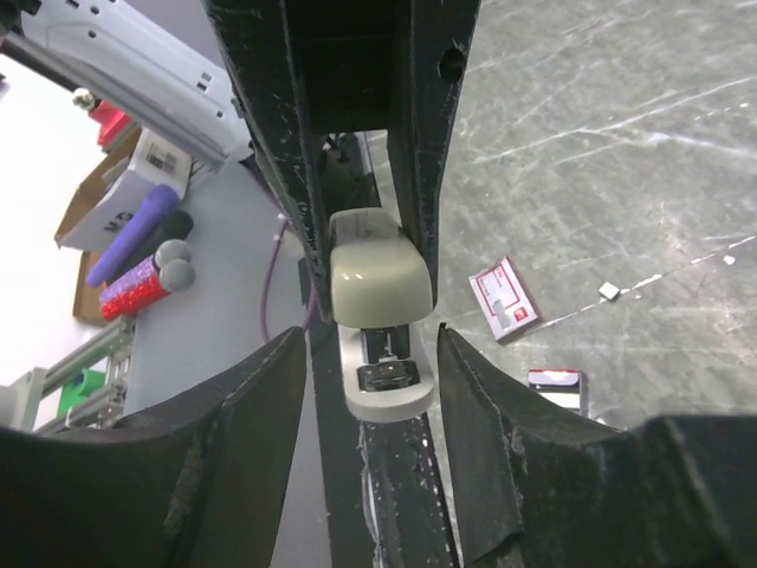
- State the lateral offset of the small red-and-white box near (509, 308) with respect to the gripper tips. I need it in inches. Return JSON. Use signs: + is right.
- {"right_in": 4.1}
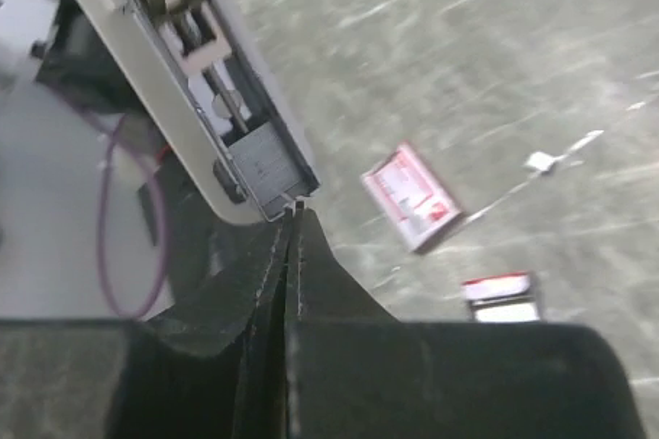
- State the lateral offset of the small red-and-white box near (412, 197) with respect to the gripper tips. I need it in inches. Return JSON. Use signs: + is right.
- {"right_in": 2.6}
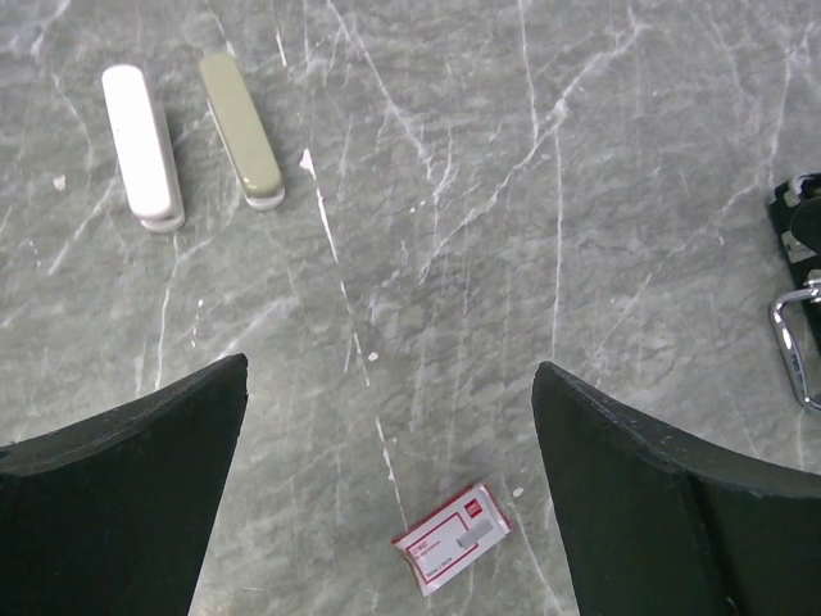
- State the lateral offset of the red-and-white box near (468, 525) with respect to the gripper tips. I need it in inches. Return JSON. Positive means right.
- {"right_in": 1.8}
